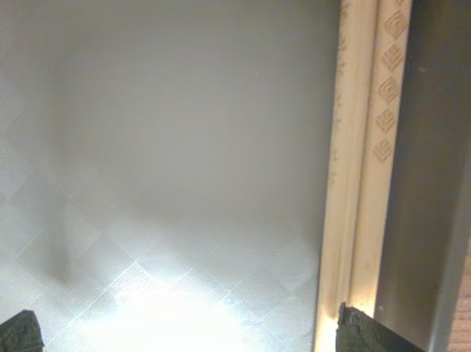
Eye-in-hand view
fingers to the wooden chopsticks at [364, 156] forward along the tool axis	0.9 in.
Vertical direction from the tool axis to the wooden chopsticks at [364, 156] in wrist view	Up.
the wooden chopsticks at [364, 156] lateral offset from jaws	Right 1.8 in.
